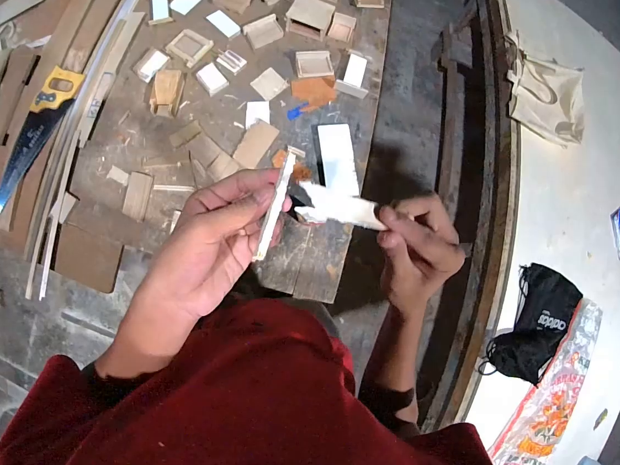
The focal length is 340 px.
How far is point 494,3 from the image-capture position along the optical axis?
3.036 ft

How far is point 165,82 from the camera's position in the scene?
657 millimetres

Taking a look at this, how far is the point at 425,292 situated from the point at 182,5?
85.9cm

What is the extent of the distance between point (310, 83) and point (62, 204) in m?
0.65

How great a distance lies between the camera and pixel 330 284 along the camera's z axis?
2.423ft

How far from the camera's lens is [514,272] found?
816 mm

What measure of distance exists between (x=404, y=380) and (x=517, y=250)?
64.7 cm

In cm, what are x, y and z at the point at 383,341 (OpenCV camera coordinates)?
(8.8, 12.9, 38.4)

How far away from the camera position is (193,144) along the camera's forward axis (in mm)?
699

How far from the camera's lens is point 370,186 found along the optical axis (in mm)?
1466

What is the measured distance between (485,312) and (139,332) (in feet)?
2.85

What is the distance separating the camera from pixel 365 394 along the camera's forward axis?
0.42 meters

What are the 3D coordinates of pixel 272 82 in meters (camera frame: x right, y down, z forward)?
(-0.082, -0.345, 0.733)

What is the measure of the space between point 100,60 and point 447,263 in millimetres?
844

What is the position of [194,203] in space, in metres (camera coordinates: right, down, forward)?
(-0.095, -0.024, 0.271)

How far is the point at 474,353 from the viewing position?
0.83 m

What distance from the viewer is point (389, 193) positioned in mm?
1471

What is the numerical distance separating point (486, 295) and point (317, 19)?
2.745 feet
